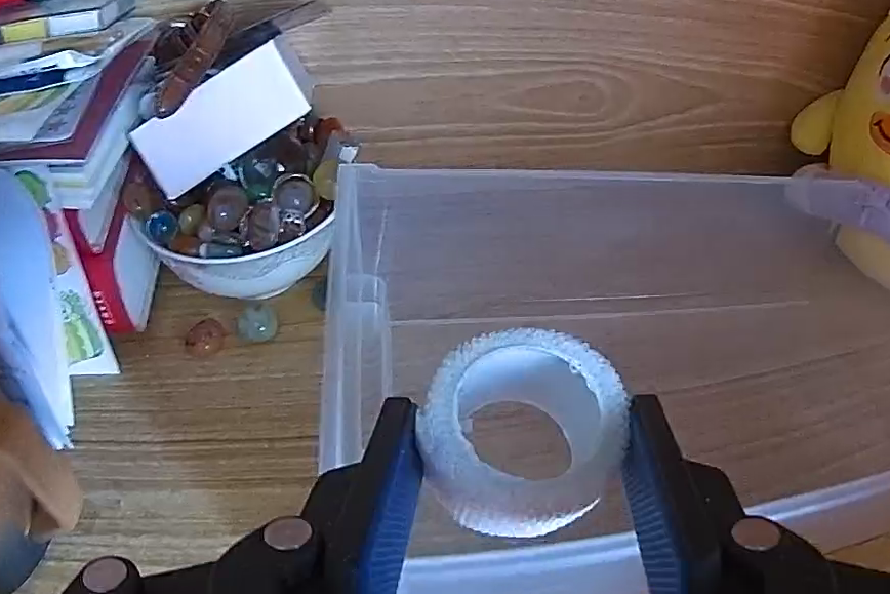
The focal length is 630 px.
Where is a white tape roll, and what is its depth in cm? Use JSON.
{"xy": [537, 368], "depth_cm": 12.3}
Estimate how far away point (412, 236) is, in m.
0.26
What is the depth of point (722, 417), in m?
0.26
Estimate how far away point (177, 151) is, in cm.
22.2
